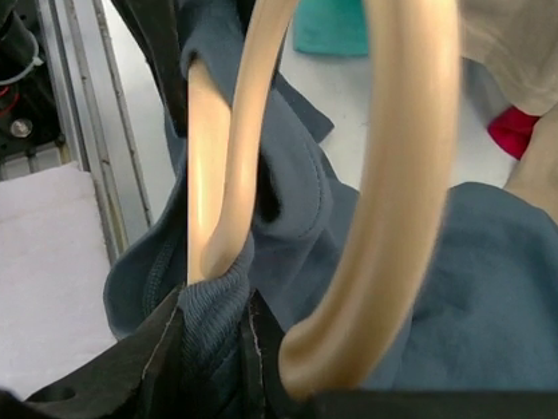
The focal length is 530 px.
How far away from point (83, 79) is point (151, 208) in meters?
0.167

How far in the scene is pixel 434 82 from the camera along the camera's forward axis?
0.205 feet

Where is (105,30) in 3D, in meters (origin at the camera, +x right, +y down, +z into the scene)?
(-0.176, -0.181, 0.527)

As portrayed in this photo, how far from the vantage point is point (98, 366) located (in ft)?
0.280

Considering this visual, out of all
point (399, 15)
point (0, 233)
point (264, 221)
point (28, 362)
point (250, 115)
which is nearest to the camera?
point (399, 15)

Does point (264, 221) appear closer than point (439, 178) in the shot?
No

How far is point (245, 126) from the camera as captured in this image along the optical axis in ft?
0.430

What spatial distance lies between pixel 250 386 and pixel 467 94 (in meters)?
0.467

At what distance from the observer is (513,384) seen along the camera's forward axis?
0.376 metres

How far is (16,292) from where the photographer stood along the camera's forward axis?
1.391 feet

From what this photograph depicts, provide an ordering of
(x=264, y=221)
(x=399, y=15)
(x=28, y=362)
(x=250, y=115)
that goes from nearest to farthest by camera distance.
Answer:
(x=399, y=15), (x=250, y=115), (x=264, y=221), (x=28, y=362)

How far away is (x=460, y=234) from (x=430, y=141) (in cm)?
37.5

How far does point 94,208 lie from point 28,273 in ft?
0.258

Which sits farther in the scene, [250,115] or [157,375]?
[250,115]

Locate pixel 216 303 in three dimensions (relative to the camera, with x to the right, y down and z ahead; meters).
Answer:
(-0.014, 0.021, 0.117)

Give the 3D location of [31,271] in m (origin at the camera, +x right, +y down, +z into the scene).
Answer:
(-0.212, 0.053, 0.431)

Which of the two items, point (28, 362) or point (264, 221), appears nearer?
point (264, 221)

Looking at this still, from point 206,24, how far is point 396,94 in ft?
0.321

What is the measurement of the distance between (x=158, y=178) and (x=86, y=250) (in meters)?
0.089

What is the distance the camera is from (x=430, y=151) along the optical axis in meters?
0.064

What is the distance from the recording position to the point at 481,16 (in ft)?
1.102

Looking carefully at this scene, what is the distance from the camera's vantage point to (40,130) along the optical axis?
475mm

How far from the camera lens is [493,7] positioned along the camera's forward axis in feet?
1.074
